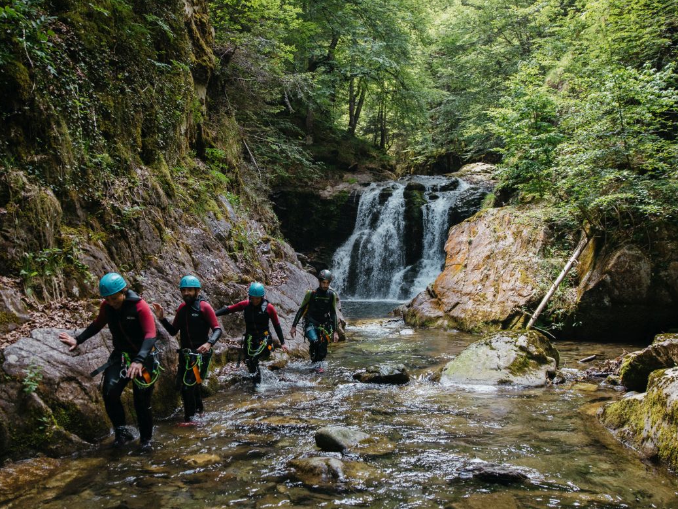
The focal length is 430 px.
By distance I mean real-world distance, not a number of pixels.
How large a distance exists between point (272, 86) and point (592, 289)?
11.8 m

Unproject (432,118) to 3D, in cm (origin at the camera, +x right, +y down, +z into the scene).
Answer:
(652, -951, 2998)

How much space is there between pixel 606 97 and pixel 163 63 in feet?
33.9

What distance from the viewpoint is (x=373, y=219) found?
2213cm

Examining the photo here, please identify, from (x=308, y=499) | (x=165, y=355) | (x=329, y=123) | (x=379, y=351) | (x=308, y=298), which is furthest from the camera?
(x=329, y=123)

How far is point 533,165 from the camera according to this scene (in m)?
12.3

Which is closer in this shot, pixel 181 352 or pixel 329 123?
pixel 181 352

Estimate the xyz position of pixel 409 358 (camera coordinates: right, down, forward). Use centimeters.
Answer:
(165, 244, 1011)

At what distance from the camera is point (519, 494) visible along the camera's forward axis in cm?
389

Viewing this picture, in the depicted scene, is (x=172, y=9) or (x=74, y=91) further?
(x=172, y=9)

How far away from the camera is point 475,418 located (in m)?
6.05

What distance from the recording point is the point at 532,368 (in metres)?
8.08

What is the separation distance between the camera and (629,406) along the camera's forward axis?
5351 mm

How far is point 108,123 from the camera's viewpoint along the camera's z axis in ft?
25.3

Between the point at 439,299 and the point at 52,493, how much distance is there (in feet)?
41.1

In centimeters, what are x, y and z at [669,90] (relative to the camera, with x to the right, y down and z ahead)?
(698, -347, 916)

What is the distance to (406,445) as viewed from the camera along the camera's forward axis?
5.11 metres

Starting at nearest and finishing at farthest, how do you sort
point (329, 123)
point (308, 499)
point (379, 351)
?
point (308, 499)
point (379, 351)
point (329, 123)

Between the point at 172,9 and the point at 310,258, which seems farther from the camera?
the point at 310,258

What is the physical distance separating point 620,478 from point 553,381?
3.94 meters

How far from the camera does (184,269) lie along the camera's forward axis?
8457 millimetres

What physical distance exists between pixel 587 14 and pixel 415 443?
43.2 feet

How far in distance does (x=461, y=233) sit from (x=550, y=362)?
26.9ft
